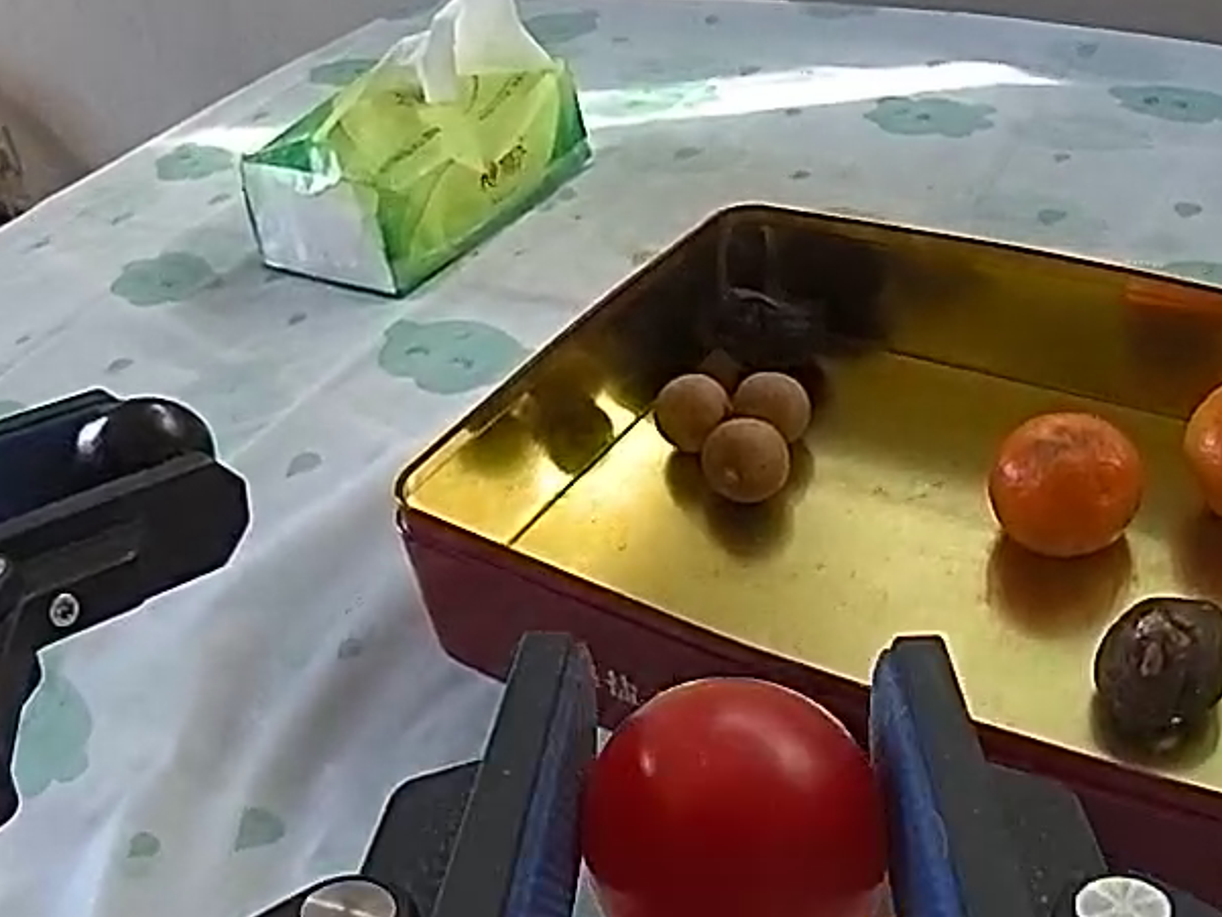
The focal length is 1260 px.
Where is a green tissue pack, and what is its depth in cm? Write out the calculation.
Position in the image: (450, 133)
Opposite edges: (268, 267), (551, 55)
Apparent size = √((551 - 268)² + (267 - 55)²) = 354 px
Real size ≈ 15.8 cm
Distance from the camera = focal length · real size / apparent size = 1260 · 15.8 / 354 = 56.2 cm
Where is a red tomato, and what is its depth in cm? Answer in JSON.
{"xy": [732, 820], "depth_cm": 9.9}
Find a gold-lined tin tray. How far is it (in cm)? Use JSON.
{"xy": [552, 509], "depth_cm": 37.5}
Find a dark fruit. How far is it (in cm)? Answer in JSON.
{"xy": [1162, 674], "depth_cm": 27.2}
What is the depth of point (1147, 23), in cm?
76.9
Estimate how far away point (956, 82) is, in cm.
62.6
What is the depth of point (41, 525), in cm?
15.7
